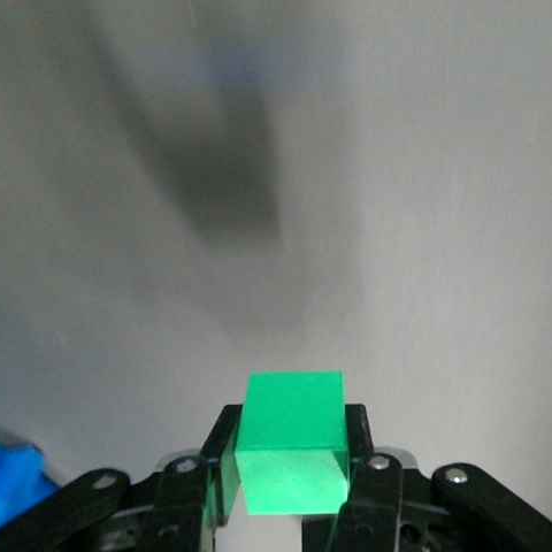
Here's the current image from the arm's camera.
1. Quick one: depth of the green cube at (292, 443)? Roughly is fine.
about 5 inches
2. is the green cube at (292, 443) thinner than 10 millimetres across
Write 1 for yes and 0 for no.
0
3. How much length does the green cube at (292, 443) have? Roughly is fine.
about 2 inches
